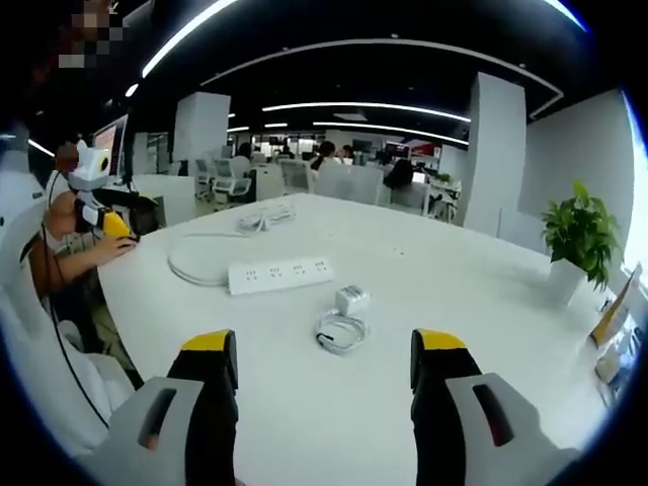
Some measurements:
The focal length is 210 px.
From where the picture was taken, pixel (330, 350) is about 25.9 centimetres away.
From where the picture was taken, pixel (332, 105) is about 428.9 centimetres away.
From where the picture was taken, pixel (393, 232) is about 74.1 centimetres away.
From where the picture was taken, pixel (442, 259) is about 55.4 centimetres away.
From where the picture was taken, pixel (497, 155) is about 170.5 centimetres away.
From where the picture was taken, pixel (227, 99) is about 398.7 centimetres away.
